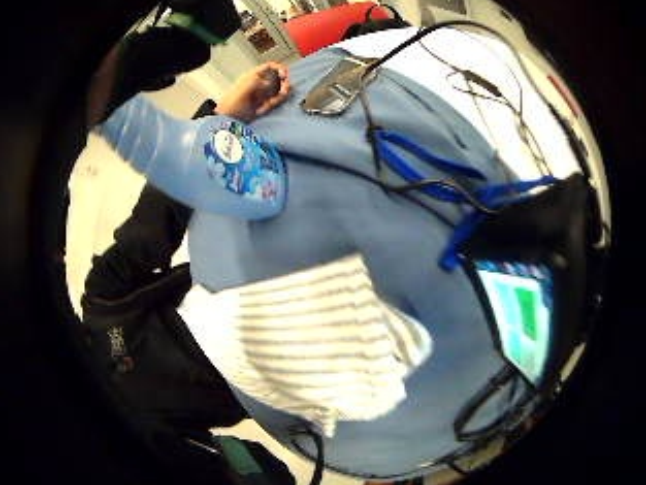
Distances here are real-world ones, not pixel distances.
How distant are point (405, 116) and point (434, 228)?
11.2 cm

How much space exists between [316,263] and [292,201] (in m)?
0.070

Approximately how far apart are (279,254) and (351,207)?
0.086 m

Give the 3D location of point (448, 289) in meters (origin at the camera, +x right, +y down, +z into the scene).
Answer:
(0.104, 0.041, 0.103)

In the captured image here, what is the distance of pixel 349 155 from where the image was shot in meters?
0.131

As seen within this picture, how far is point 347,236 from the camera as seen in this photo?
136 mm

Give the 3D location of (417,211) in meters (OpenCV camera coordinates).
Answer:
(0.080, -0.025, 0.117)

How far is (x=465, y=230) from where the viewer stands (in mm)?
94

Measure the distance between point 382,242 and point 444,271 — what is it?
5.9cm

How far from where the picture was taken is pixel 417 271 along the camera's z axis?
0.114 meters

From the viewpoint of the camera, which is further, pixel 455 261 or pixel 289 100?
pixel 289 100

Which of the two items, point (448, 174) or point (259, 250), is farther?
point (259, 250)

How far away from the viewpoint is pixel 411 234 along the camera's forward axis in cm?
11.8

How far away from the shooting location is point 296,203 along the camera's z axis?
0.514 ft

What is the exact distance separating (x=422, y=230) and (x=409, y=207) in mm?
22

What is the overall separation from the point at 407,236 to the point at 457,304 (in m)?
0.075

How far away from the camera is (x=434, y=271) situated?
10.9cm

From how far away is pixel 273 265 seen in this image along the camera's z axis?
0.523 feet

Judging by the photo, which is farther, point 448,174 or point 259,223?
point 259,223

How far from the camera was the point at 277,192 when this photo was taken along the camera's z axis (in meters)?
0.145

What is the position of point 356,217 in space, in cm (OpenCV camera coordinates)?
(2.9, -2.2, 13.5)
